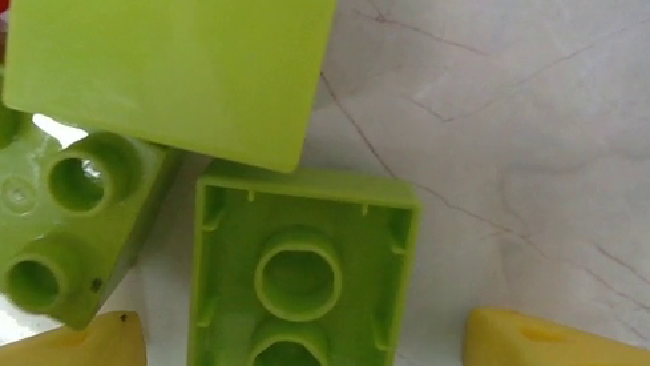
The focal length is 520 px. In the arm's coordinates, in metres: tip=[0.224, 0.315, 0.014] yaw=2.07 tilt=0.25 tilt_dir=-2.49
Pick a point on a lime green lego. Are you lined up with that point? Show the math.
Lime green lego: pixel (306, 252)
Spot straight below the gripper: (301, 337)
Error right in the image ≈ 0.001 m
Error up in the image ≈ 0.020 m
Image right, in the arm's axes = (cos(yaw), sin(yaw)) = (cos(2.07), sin(2.07)) = (-0.479, 0.878)
Image up, in the arm's axes = (-sin(yaw), cos(yaw)) = (-0.878, -0.479)
Move = error right × image right + error up × image up = 0.001 × (-0.479, 0.878) + 0.020 × (-0.878, -0.479) = (-0.018, -0.009) m
Target = tip + move = (0.224, 0.315) + (-0.018, -0.009) = (0.206, 0.306) m
Distance to move = √((-0.018)² + (-0.009)²) = 0.02012 m
Lined up (within 0.02 m)? 0.02012 ≥ 0.02, so no
